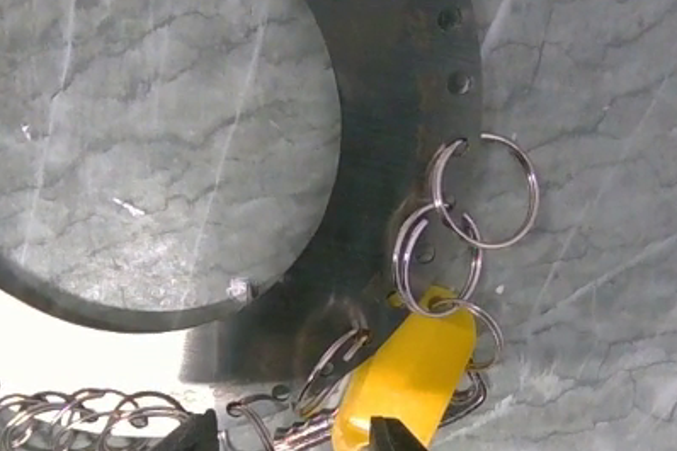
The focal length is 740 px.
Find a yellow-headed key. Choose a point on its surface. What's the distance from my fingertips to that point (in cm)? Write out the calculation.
Where the fingertips would meet: pixel (294, 431), depth ≈ 14.9 cm
Yellow-headed key: pixel (407, 380), depth ≈ 15.4 cm
Forward = object depth − fingertip depth = 15.4 − 14.9 = 0.5 cm
Right of the fingertips ≈ 2.3 cm
Down from the fingertips ≈ -1.0 cm
Straight-line distance = √(forward² + right² + down²) = √(0.5² + 2.3² + (-1.0)²) = 2.6 cm
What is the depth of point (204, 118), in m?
0.145
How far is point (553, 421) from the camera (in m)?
0.175
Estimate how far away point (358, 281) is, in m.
0.160
